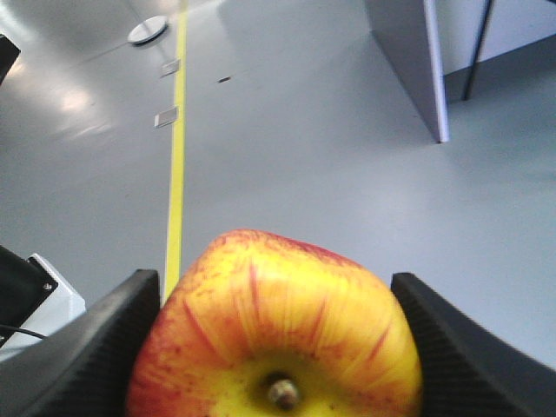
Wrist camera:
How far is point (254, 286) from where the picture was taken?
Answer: 0.09m
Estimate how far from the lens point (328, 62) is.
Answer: 1.97m
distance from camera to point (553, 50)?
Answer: 1.53m
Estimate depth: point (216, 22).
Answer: 2.64m
